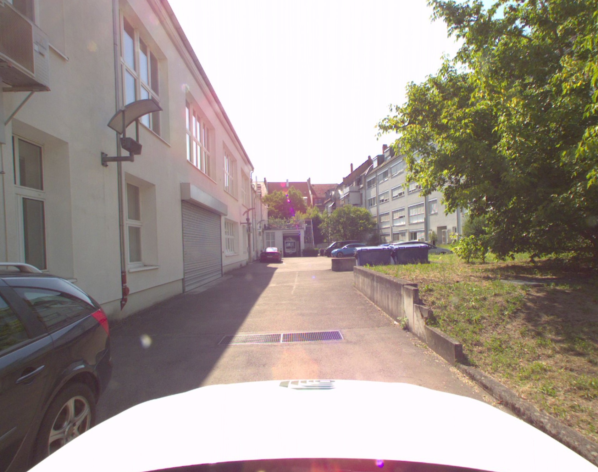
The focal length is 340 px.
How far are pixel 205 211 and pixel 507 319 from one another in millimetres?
12878

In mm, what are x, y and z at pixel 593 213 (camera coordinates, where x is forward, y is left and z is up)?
(5450, -4690, 354)

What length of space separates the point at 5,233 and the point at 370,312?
6.48 m

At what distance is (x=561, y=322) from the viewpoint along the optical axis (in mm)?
4262

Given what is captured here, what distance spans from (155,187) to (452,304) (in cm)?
818

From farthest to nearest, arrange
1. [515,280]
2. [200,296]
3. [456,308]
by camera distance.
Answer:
[200,296] → [515,280] → [456,308]

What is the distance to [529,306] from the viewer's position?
4809 mm

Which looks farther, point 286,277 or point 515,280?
point 286,277

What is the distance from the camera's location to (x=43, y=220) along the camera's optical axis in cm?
575

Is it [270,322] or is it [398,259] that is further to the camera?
[398,259]

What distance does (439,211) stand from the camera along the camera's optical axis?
36050 mm

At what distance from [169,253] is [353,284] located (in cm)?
601

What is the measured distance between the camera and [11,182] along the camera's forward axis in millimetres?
4614

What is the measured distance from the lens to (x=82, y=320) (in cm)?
272

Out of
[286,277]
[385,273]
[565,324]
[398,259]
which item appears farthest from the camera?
[286,277]

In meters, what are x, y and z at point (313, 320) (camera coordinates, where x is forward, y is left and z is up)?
(7.09, -0.30, -1.75)

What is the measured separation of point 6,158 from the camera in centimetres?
454

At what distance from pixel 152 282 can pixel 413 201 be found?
124 ft

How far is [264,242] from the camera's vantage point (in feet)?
156

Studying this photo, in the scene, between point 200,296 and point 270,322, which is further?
point 200,296

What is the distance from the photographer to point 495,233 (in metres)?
7.10

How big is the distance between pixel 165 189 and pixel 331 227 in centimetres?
4468

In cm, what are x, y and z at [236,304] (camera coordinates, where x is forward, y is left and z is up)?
(939, 172, -187)
